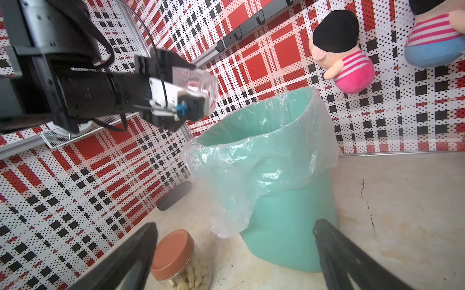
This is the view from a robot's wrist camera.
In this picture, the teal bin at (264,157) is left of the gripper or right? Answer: Should be right.
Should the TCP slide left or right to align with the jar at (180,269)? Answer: My answer: left.
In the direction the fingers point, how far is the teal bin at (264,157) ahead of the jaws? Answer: 0.108 meters in the pointing direction.
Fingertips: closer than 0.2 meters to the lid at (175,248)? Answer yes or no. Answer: no
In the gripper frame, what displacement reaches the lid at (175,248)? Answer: It's 0.113 meters left, 0.215 meters down and 0.127 meters forward.
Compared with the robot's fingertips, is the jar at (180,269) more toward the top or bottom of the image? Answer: The jar at (180,269) is closer to the bottom edge than the robot's fingertips.
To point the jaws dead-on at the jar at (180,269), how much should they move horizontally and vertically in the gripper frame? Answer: The sideways and vertical offset from the gripper's axis to the jar at (180,269) is 0.097 meters left and 0.227 meters down.
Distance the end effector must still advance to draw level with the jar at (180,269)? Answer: 0.100 meters in the pointing direction.
